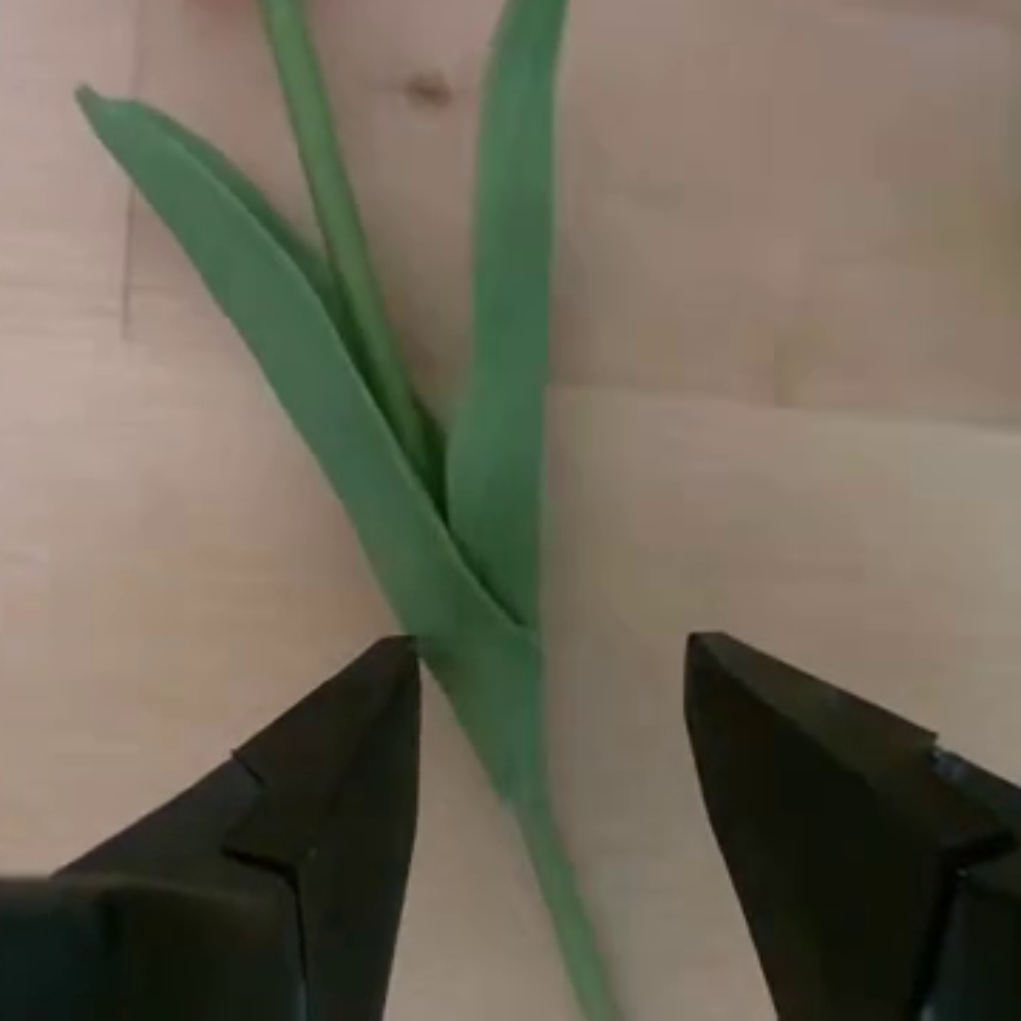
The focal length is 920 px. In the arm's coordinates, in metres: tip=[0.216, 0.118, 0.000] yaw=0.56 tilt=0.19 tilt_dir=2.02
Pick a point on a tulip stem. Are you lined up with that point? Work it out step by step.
Tulip stem: pixel (514, 696)
Spot straight below the gripper: (541, 656)
Error right in the picture ~ -0.003 m
Error up in the picture ~ -0.005 m
Picture right, in the arm's axes = (cos(yaw), sin(yaw)) = (cos(0.56), sin(0.56)) = (0.847, 0.531)
Picture up, in the arm's axes = (-sin(yaw), cos(yaw)) = (-0.531, 0.847)
Move = error right * picture right + error up * picture up = -0.003 * (0.847, 0.531) + (-0.005) * (-0.531, 0.847) = (0.000, -0.006) m
New position = tip + move = (0.216, 0.118) + (0.000, -0.006) = (0.216, 0.112) m
Length of the move = sqrt(0.000**2 + (-0.006)**2) = 0.006 m
Lined up (within 0.02 m)? 0.006 < 0.02, so yes
